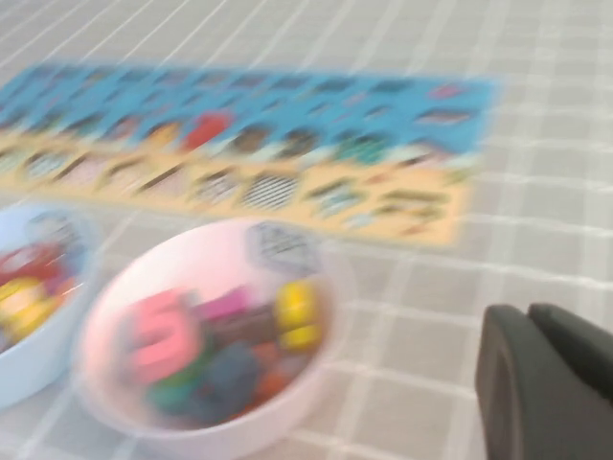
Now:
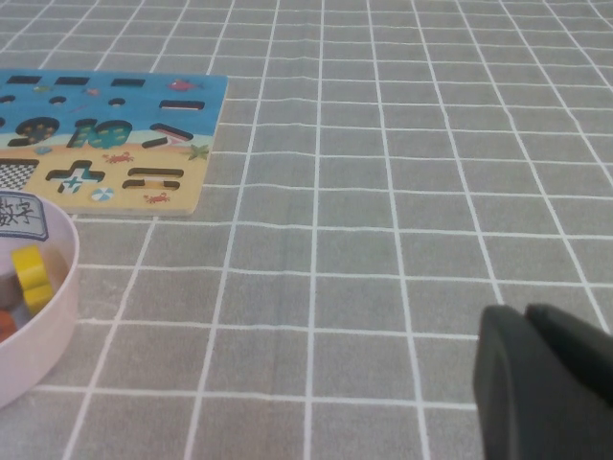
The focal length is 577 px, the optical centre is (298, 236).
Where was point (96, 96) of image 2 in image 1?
[359, 102]
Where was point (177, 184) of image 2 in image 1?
[441, 211]
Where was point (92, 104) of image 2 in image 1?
[353, 113]
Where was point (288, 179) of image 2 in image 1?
[571, 216]
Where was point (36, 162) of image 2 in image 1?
[300, 176]
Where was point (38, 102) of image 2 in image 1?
[303, 108]
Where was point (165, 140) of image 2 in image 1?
[429, 157]
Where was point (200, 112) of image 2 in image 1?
[466, 124]
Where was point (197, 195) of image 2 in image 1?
[461, 226]
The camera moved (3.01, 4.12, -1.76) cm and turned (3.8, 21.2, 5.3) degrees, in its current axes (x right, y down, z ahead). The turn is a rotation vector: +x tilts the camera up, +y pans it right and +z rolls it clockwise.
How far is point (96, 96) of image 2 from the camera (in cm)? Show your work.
Match in image 1: (359, 102)
Lens distortion: small
Corrected for the turn = (359, 102) rotated by (-3.8, -21.2, -5.3) degrees = (131, 143)
Shift in y = 143 − 96 = 47 px
Pixels from centre = 143 − 236 = -93 px
Depth = (focal length × move down − pixels from centre × move ahead) / shift = (577 × 4.12 − (-93) × (-1.76)) / 47 = (2377.24 − 163.68) / 47 = 2213.56 / 47 = 47.1 cm
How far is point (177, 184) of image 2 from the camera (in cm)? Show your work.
Match in image 1: (441, 211)
Lens distortion: small
Corrected for the turn = (441, 211) rotated by (-3.8, -21.2, -5.3) degrees = (223, 247)
Shift in y = 247 − 184 = 63 px
Pixels from centre = 247 − 236 = 11 px
Depth = (focal length × move down − pixels from centre × move ahead) / shift = (577 × 4.12 − 11 × (-1.76)) / 63 = (2377.24 − (-19.36)) / 63 = 2396.6 / 63 = 38.0 cm
